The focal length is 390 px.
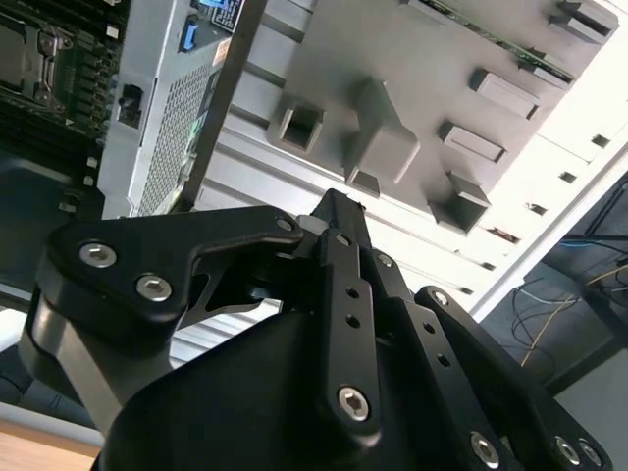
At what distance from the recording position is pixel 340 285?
0.320 feet

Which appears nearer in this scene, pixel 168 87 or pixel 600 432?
pixel 168 87

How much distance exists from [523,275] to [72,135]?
0.478 metres

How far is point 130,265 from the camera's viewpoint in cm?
7.6

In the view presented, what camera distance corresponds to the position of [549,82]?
0.988ft

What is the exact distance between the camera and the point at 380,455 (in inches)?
2.56

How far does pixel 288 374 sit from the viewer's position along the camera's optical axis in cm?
7.5

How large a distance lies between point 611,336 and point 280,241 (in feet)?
6.335

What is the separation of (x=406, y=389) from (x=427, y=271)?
1.212ft

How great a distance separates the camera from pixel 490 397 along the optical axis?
0.321ft

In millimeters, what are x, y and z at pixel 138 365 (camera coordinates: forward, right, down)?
(72, -32, 25)

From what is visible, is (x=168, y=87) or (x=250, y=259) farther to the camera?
(x=168, y=87)

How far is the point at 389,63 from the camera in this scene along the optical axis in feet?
1.037

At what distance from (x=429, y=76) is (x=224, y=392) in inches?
12.54

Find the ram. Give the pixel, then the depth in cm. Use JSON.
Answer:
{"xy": [519, 52], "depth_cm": 29.8}

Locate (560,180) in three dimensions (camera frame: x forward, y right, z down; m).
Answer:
(0.372, 0.240, -0.051)

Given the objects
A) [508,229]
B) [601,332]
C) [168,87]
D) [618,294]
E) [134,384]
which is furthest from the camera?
[601,332]

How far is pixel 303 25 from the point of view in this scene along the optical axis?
31.0cm
